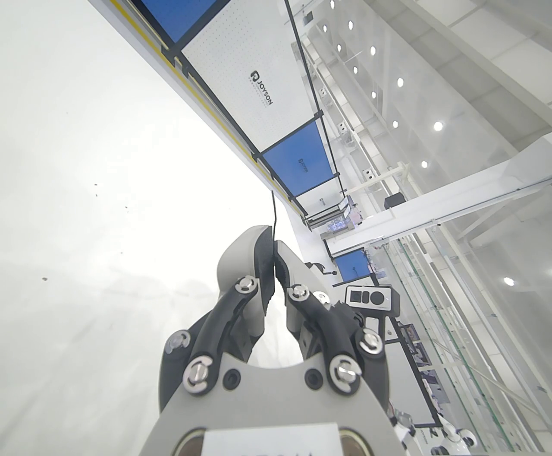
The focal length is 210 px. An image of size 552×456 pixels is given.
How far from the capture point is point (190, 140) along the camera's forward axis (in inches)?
13.77

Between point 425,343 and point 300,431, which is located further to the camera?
point 425,343

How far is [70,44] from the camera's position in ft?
0.666

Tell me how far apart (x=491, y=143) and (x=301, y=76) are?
3.267 metres

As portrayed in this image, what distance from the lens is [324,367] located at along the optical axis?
0.208 ft

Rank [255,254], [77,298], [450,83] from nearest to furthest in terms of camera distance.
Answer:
[255,254] → [77,298] → [450,83]

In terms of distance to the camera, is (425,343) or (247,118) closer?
(247,118)

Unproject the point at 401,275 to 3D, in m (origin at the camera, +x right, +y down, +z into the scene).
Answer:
(3.291, 0.885, 4.955)

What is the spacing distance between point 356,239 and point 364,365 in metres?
4.484

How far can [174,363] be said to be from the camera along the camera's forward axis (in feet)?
0.223

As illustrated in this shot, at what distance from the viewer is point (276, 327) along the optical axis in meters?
0.364

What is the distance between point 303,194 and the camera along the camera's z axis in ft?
12.548

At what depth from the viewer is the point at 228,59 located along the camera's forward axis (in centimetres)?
174.3

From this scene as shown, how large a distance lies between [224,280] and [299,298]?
43 mm

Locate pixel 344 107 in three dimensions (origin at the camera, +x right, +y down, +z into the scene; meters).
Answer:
(1.871, -3.497, 5.031)

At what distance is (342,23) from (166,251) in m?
7.055

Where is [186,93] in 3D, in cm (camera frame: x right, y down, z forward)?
(-78.1, -132.2, 172.7)

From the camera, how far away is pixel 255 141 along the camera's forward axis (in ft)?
8.267

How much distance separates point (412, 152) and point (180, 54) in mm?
4724

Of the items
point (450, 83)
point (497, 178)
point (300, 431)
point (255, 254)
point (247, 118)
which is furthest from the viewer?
point (450, 83)

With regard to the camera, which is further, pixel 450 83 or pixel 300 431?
pixel 450 83

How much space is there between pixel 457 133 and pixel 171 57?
4.445 m

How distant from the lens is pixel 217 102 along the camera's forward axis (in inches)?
79.39
